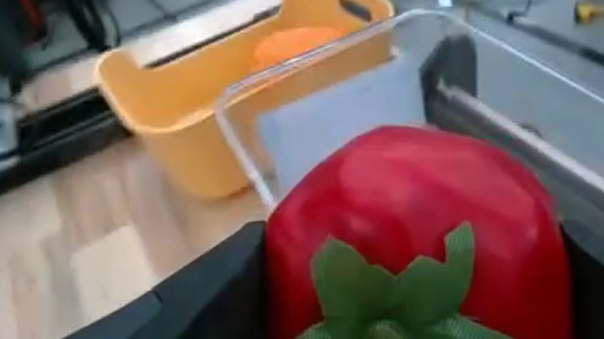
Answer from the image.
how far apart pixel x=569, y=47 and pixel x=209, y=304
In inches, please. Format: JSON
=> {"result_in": 83.6}
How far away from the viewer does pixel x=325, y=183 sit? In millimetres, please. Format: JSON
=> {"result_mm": 97}
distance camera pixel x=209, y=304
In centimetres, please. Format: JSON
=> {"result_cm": 7.6}
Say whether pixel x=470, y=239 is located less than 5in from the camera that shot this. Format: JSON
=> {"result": true}
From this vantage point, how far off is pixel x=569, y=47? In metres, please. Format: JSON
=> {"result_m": 1.870}
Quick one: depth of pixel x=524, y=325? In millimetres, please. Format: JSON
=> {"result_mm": 84}
